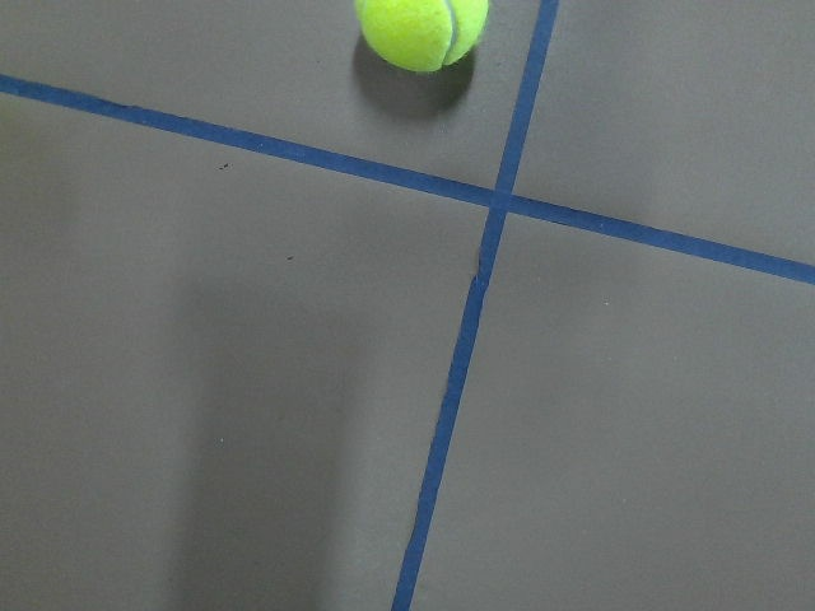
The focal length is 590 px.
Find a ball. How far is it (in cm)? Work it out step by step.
Location: (417, 35)
Endpoints: (364, 36), (479, 36)
Span in the image = 479 − 364 = 115 px
True span ≈ 5.8 cm
Depth = focal length × true span / span in the image = 590 × 5.8 / 115 = 29.8 cm
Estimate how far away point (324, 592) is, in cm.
34.0
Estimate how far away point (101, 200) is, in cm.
34.0
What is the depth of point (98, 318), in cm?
34.0
